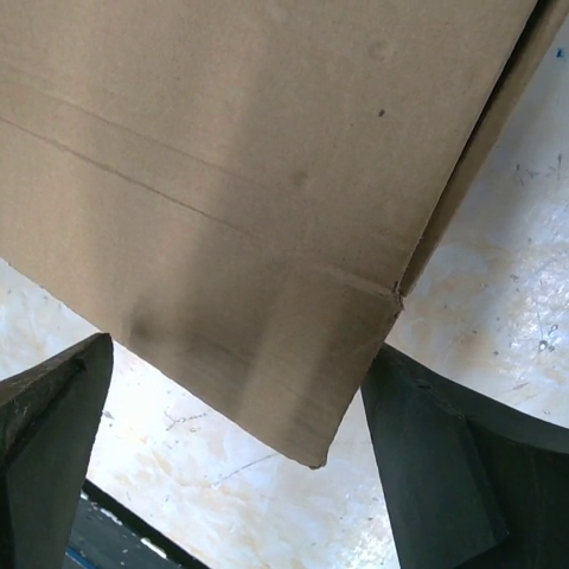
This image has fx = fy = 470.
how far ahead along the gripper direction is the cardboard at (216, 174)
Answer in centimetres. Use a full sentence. The forward distance from the fingertips along the approach axis to the cardboard at (216, 174) is 2.2 centimetres.
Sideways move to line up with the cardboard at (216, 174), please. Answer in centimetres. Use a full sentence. The sideways correction needed to align the end effector with the cardboard at (216, 174) is 0.3 centimetres to the left.
